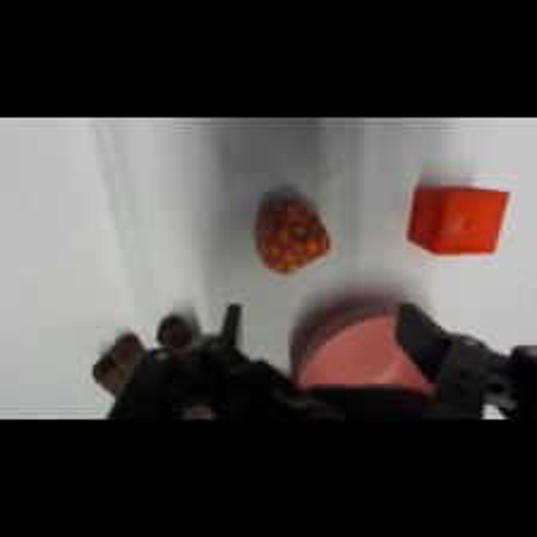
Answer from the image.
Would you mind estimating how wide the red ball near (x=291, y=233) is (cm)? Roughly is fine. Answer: It's about 6 cm across.
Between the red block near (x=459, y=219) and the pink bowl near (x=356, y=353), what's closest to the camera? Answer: Going with the red block.
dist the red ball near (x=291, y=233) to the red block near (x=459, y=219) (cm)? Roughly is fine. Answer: Just about 15 cm.
